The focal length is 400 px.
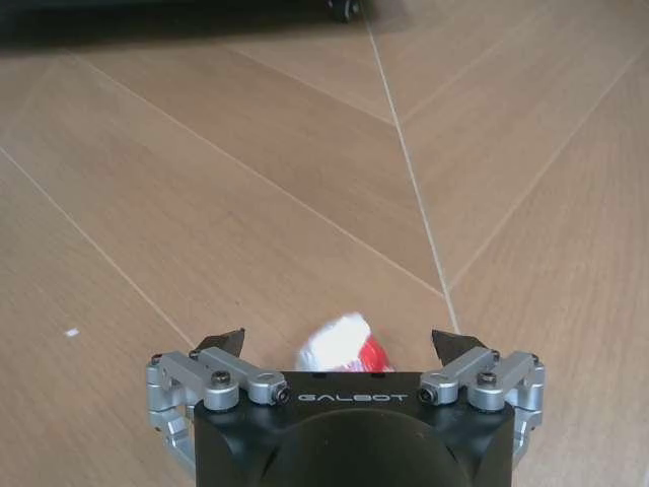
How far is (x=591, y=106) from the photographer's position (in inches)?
16.68

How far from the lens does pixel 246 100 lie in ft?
1.459

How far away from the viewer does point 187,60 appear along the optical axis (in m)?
0.502

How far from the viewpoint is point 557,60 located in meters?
0.481

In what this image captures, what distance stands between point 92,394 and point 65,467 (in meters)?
0.041

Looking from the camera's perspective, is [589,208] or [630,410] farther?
[589,208]

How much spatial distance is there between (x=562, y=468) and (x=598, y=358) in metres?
0.078

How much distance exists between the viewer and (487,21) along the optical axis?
0.545m

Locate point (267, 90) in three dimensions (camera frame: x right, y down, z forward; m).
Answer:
(-0.060, -0.178, 0.456)

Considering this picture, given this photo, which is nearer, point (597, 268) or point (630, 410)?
point (630, 410)

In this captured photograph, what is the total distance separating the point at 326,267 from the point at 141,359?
0.144m

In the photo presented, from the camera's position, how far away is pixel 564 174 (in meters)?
0.362

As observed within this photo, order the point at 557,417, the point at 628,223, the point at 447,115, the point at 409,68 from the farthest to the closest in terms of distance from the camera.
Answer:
the point at 409,68
the point at 447,115
the point at 628,223
the point at 557,417

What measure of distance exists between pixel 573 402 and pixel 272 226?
9.58 inches

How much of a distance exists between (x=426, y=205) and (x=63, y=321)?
0.974 feet

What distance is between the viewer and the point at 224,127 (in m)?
0.417

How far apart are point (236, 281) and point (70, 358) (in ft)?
0.400

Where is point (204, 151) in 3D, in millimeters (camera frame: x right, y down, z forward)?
(-114, -93, 395)

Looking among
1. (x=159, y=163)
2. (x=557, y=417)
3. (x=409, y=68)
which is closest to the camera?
(x=557, y=417)

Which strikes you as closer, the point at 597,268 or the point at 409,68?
the point at 597,268

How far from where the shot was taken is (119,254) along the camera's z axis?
32.0 centimetres

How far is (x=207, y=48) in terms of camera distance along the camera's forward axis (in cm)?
51.9

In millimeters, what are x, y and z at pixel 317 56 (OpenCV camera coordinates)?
(-2, -239, 500)
